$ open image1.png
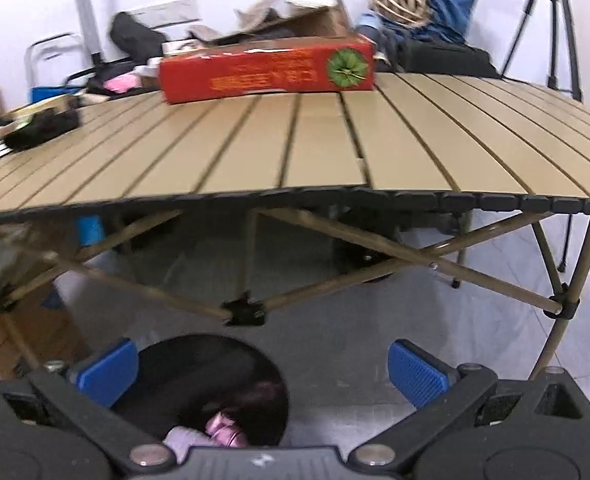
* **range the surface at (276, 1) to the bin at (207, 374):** 35.4 inches
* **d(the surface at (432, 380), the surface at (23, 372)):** 27.9 inches
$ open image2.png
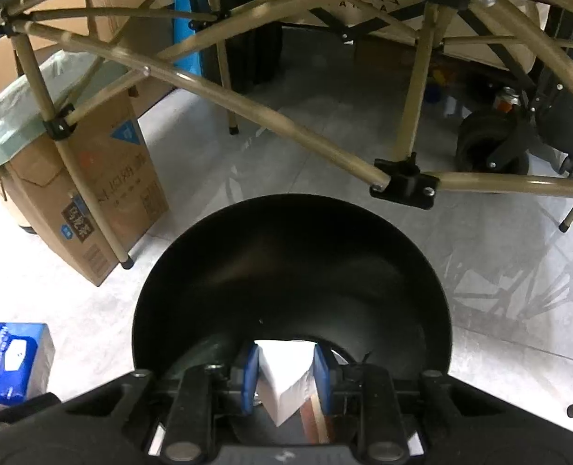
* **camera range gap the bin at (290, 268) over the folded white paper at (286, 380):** 8.4 inches
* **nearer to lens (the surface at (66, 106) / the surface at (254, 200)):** the surface at (254, 200)
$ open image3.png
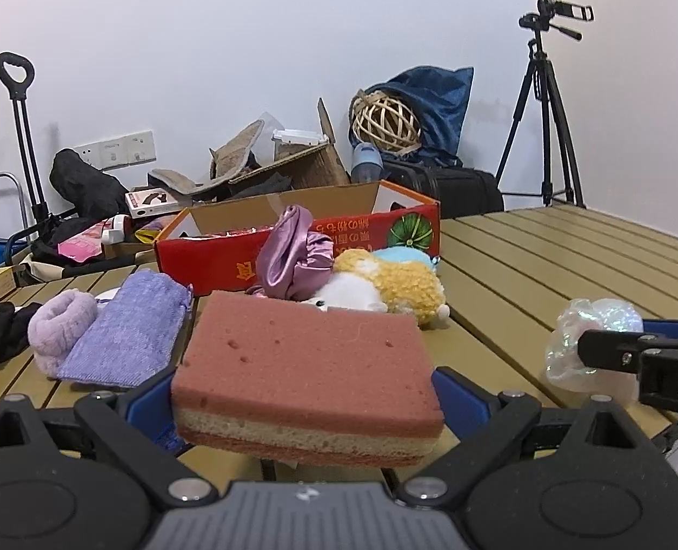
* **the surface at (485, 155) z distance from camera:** 51.8 inches
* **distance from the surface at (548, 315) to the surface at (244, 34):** 43.7 inches
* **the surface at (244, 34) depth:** 39.8 inches
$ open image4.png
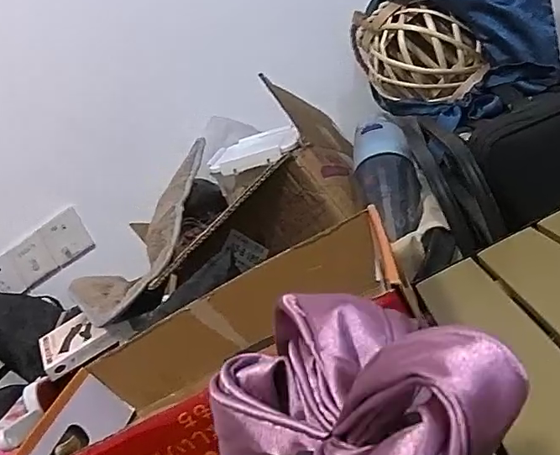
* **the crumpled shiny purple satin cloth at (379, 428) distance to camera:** 4.8 inches
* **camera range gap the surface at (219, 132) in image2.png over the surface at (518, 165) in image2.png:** 9.8 inches
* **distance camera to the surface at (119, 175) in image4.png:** 44.7 inches
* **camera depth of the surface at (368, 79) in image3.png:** 44.9 inches
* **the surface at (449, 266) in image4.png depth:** 20.7 inches
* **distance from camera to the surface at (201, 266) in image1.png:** 41.0 inches
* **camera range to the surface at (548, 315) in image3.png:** 12.9 inches
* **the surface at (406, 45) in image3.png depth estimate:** 44.5 inches
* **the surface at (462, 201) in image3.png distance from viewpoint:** 35.0 inches
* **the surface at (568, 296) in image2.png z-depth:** 19.8 inches
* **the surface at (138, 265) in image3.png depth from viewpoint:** 23.5 inches
